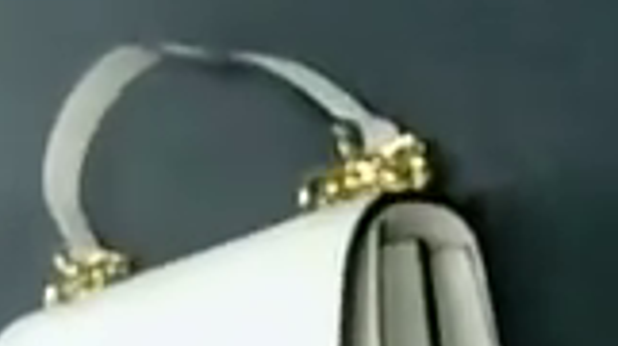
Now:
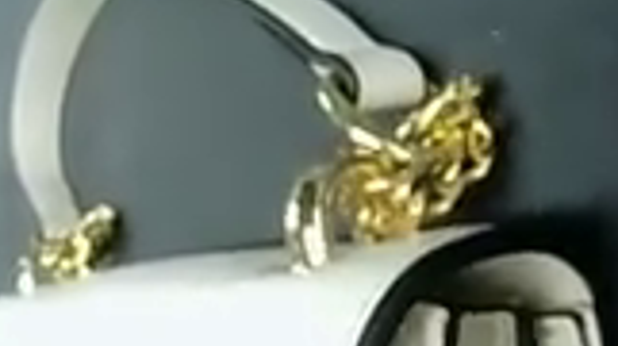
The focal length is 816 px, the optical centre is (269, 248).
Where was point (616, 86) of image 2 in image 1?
[519, 125]
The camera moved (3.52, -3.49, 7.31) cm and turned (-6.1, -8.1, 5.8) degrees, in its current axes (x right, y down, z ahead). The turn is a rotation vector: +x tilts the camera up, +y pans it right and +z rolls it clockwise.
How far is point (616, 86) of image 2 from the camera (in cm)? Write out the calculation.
Same point in image 1: (519, 125)
Lens distortion: too large to triangulate
Depth ≈ 10.6 cm
